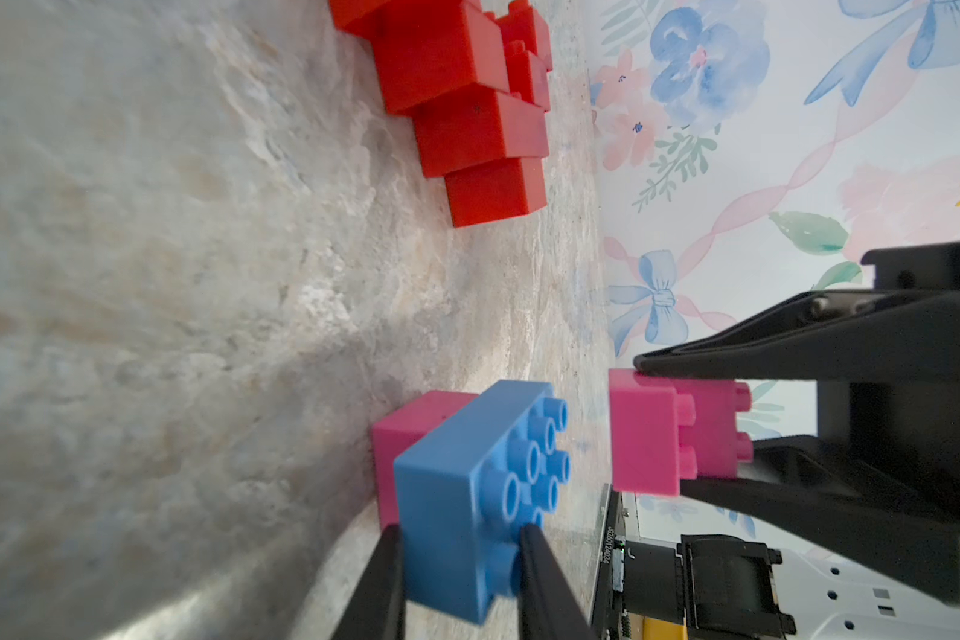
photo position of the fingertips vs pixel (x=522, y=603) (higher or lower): Higher.
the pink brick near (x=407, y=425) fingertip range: 3.0 cm.
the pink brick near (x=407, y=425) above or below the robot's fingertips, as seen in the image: Above.
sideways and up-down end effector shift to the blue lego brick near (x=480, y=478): Right: 0.4 cm, up: 2.3 cm.
